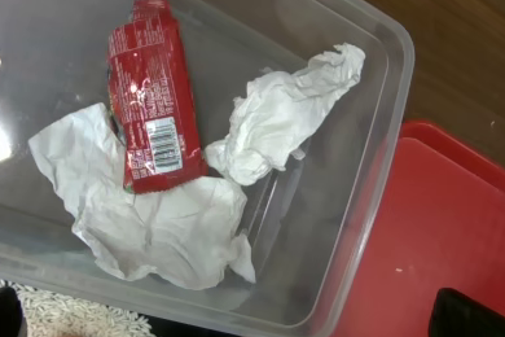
In the photo, the red wrapper is found to the left of the gripper.
From the hand's current position, the white napkin at (161, 232) is to the left.
To be level with the white napkin at (161, 232), the gripper must still advance 144 mm.
For the fingertips to be even with the red wrapper, the arm must advance 172 mm.
